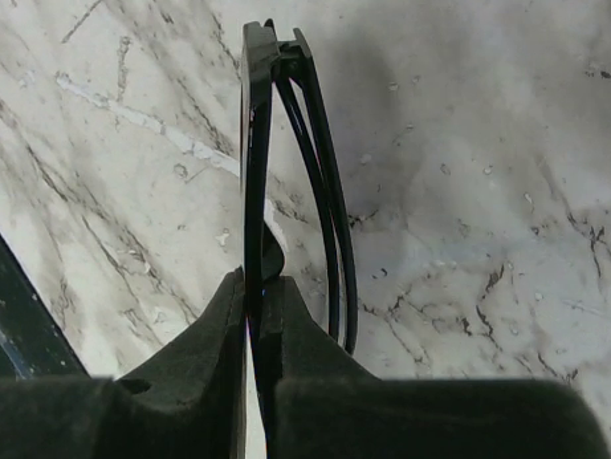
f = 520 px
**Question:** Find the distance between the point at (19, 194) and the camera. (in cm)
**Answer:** approx. 25.3 centimeters

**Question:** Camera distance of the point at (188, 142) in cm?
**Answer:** approx. 18.9 centimeters

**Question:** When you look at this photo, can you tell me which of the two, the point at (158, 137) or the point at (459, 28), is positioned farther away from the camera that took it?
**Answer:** the point at (158, 137)

